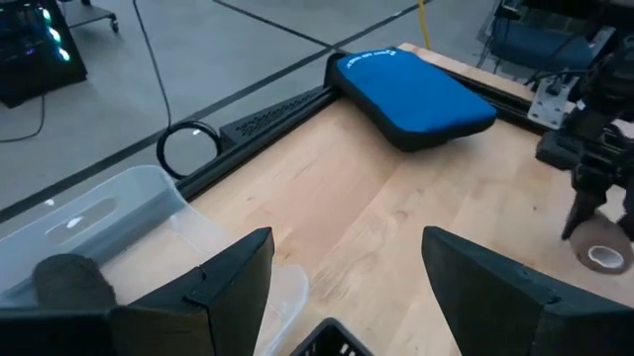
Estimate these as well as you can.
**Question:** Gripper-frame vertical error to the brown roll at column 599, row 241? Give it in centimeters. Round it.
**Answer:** down by 11

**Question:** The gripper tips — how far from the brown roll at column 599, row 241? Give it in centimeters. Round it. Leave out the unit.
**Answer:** 33

